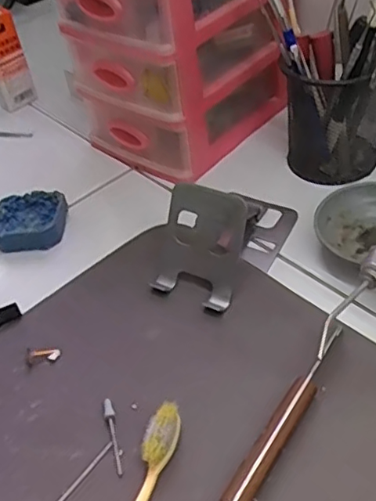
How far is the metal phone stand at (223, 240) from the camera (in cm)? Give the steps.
Opposite edges: (172, 188), (295, 223)
True span ≈ 9.4 cm
Span in pixels = √((295 − 172)² + (223 − 188)²) = 128 px
Focal length ≈ 590 px
Distance = focal length × true span ÷ span in pixels = 590 × 9.4 ÷ 128 = 43.3 cm
